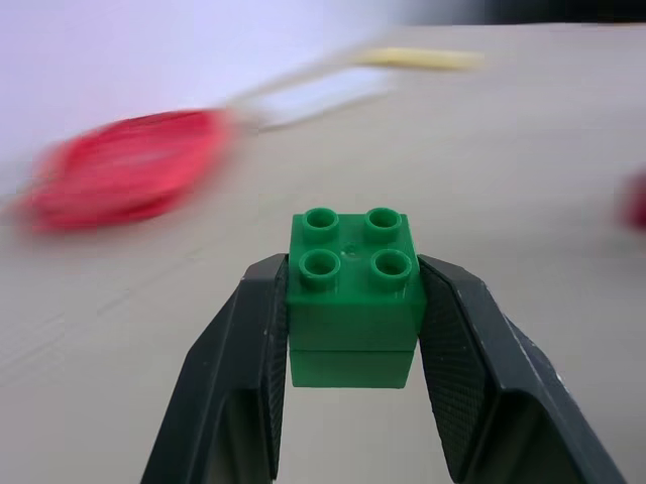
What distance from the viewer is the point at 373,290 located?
0.285 feet

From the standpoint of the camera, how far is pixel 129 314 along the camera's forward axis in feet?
1.02

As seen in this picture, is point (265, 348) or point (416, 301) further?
point (416, 301)

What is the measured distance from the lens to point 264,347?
6.3cm

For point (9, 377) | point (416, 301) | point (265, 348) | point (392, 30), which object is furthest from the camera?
point (392, 30)

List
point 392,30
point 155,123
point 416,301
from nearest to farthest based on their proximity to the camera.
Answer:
point 416,301 → point 155,123 → point 392,30

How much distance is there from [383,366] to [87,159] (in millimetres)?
561

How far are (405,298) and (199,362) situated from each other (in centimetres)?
4.4

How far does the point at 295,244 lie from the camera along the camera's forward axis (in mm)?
100

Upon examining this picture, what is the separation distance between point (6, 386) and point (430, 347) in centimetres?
32.0

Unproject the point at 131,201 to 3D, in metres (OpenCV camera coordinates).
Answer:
(-0.201, -0.045, 0.415)

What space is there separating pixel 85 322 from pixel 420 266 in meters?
0.31

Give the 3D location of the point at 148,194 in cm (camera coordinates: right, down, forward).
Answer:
(-18.0, -5.2, 41.0)

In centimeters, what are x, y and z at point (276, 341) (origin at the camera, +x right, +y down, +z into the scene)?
(-0.8, 1.7, 6.8)

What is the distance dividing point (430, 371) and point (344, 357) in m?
0.02

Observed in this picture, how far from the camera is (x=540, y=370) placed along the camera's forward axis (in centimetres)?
6.1

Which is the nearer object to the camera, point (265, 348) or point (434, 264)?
point (265, 348)

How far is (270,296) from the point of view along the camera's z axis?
2.90 inches

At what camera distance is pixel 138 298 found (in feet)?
1.07

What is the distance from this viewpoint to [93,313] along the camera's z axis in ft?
1.05

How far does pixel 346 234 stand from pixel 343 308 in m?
0.02

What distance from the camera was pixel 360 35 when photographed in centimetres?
83.9

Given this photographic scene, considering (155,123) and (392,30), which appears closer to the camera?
(155,123)
